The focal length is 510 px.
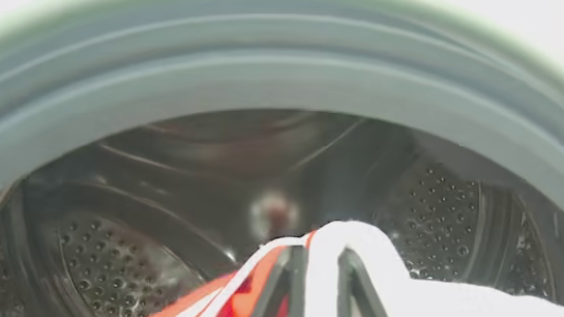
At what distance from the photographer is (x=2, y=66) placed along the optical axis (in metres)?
0.14

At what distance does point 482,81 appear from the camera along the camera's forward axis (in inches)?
5.54

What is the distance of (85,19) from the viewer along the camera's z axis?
141 millimetres

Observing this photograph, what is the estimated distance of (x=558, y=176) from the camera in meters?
0.15

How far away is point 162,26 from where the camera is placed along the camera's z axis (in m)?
0.14

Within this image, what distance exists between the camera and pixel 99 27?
141 millimetres

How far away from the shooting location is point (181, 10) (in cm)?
14.1

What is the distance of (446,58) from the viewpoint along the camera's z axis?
13.9 centimetres
